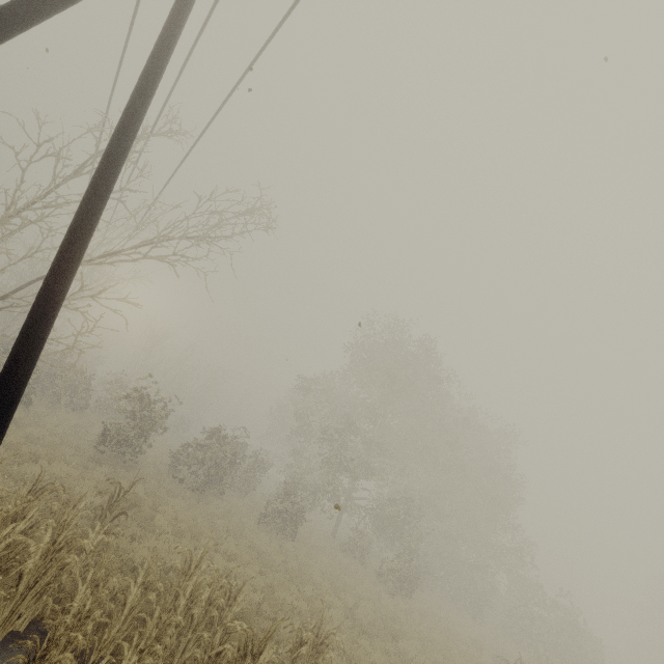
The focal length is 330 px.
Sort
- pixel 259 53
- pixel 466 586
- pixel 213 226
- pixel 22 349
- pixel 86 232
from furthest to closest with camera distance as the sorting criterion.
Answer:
1. pixel 466 586
2. pixel 213 226
3. pixel 259 53
4. pixel 86 232
5. pixel 22 349

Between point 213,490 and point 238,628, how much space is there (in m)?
14.7

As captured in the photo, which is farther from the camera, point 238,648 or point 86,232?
point 238,648

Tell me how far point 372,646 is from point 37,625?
9939 millimetres

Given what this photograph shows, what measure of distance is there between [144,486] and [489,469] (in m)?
23.5

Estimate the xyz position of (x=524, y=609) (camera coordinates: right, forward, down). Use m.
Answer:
(13.34, 23.02, 19.24)

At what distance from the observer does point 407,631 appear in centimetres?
1321

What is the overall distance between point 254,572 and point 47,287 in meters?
11.3

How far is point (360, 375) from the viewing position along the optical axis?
27.0 meters

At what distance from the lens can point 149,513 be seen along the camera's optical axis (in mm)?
11680

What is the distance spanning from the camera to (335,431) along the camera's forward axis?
2508cm

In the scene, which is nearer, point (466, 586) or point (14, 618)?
point (14, 618)

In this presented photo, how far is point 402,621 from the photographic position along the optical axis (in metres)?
13.9

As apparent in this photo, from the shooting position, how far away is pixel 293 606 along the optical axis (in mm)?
10898

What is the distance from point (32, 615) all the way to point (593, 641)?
33.3 meters

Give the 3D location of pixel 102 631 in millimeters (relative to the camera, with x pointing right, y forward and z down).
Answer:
(-4207, 6078, 5480)

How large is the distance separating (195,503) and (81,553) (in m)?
9.40

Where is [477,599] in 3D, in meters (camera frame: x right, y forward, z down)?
(10.72, 24.41, 19.64)

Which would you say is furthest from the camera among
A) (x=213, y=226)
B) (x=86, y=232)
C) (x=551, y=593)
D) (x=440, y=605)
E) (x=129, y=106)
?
(x=551, y=593)

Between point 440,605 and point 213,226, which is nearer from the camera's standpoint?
point 213,226
